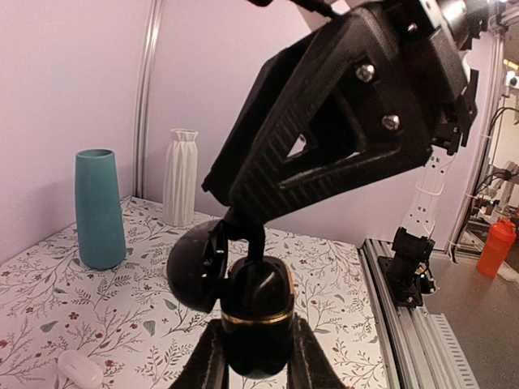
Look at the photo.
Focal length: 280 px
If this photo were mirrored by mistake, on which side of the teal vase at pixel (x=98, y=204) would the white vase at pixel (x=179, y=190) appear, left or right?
left
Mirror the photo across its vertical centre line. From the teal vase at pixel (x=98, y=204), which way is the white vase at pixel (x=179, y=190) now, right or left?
left
